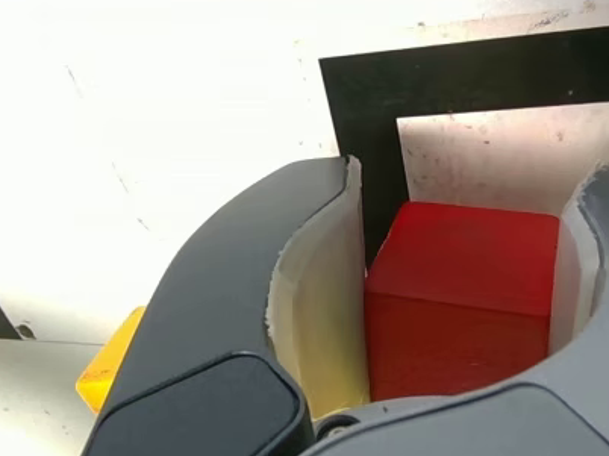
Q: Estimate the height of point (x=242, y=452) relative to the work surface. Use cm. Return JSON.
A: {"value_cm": 11.1}
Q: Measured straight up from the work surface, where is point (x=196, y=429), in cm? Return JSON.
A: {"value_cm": 10.9}
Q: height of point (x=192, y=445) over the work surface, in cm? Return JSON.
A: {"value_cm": 11.1}
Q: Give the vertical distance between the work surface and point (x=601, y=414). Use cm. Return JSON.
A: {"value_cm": 10.2}
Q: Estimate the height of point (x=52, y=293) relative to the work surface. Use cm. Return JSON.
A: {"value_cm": 0.0}
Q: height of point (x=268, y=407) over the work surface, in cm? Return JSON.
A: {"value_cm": 10.5}
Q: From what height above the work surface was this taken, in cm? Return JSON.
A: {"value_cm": 14.5}
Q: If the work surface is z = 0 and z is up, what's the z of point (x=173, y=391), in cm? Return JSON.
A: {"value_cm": 10.5}
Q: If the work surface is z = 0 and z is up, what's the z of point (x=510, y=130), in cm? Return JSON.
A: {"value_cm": 0.0}
